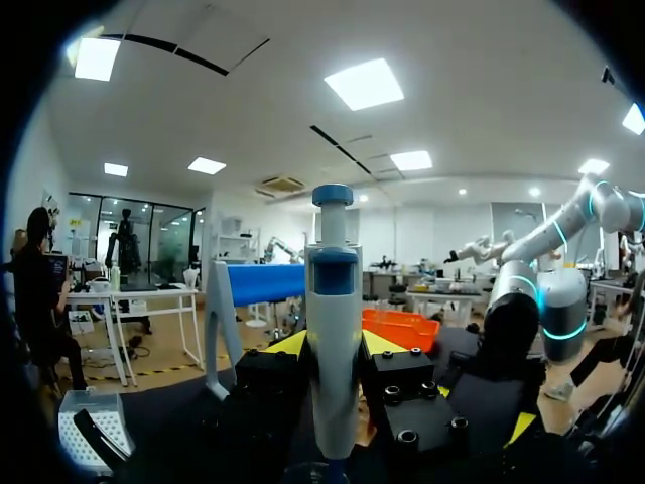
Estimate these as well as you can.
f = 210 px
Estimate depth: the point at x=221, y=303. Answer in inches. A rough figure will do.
11

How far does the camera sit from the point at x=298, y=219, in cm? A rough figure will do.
672

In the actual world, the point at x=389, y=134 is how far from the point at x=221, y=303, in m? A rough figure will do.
2.81

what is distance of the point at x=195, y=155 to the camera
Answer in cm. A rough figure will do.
271

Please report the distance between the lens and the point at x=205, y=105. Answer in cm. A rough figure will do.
162

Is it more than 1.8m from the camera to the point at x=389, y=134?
yes

